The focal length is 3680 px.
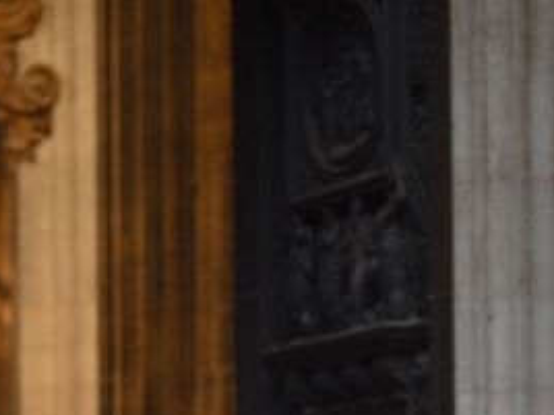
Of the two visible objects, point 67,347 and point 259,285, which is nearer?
point 259,285

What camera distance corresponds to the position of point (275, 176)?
16.0 meters

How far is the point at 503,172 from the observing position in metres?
14.0

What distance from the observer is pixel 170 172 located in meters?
22.9

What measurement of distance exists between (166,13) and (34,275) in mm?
5456

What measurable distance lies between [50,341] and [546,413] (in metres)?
14.5

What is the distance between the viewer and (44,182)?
27.8 meters

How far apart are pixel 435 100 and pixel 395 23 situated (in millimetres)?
542

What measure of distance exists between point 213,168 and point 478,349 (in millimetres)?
8058

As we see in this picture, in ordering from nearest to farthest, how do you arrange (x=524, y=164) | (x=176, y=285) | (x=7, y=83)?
1. (x=524, y=164)
2. (x=176, y=285)
3. (x=7, y=83)

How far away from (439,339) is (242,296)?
1896 mm

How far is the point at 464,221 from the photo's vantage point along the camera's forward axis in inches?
555

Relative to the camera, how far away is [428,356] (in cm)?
1462

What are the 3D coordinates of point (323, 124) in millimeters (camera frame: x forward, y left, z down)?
(15760, -199, -354)

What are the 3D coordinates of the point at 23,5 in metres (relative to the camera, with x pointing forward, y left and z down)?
(27.18, 1.87, -1.50)

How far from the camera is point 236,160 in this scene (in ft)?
53.2

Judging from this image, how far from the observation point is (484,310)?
1397cm

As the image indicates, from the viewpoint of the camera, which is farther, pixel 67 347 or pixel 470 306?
pixel 67 347

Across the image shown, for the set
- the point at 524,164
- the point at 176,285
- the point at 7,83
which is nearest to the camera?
the point at 524,164

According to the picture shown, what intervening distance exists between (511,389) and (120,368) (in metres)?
9.04

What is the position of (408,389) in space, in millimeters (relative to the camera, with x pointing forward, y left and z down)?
(14770, -527, 731)

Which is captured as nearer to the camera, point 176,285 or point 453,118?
point 453,118

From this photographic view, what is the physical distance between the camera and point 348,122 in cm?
1553
